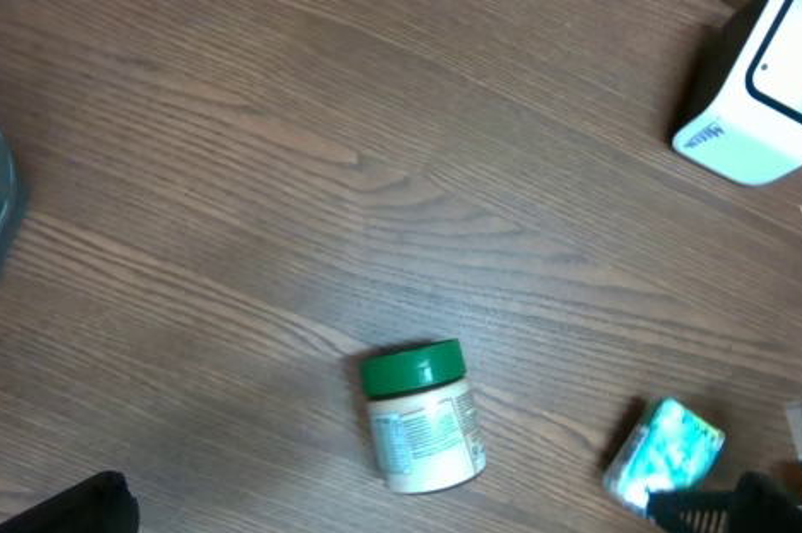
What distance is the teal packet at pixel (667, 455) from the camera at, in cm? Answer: Maybe 38.6 centimetres.
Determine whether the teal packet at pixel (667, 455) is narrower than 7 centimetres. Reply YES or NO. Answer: YES
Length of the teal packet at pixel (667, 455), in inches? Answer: I'd put the teal packet at pixel (667, 455) at 3.2 inches.
